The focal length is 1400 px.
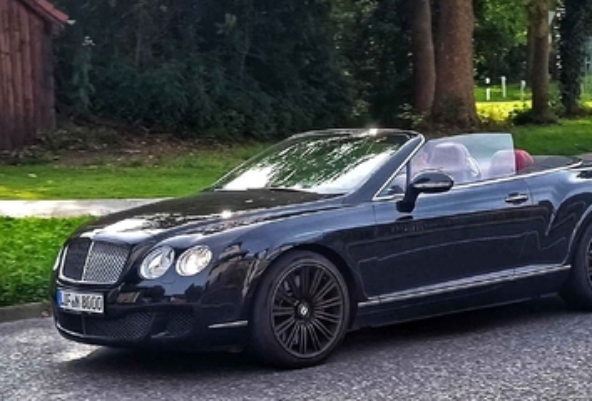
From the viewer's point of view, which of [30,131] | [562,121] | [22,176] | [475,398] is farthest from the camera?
[562,121]

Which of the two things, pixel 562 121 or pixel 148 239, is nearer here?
pixel 148 239

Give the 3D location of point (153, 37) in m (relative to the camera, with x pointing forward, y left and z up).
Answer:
(31.75, 3.24, 3.69)

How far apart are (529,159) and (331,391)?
3192mm

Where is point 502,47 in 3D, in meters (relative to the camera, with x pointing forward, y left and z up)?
(40.98, -6.05, 4.48)

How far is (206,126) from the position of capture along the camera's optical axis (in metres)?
31.2

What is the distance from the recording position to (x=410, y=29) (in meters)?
35.4

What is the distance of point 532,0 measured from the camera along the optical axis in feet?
116

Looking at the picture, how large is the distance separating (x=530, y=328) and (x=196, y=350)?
266cm

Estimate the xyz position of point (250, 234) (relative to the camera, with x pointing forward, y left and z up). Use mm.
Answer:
(8516, 280, -209)

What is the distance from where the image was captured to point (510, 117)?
3408 cm

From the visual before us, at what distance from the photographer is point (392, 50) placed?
36499mm

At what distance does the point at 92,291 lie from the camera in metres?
8.60

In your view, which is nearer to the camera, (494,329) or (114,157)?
(494,329)

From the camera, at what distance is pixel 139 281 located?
27.5ft

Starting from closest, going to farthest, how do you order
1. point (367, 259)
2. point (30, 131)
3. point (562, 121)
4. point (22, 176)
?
1. point (367, 259)
2. point (22, 176)
3. point (30, 131)
4. point (562, 121)

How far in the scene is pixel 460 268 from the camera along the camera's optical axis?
950 cm

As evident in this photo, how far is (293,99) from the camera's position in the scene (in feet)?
109

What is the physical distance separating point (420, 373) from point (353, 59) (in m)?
28.7

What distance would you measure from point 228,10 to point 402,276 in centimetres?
2378

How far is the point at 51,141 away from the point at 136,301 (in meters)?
20.1

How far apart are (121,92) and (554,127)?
31.6 feet

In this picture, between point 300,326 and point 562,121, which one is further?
point 562,121
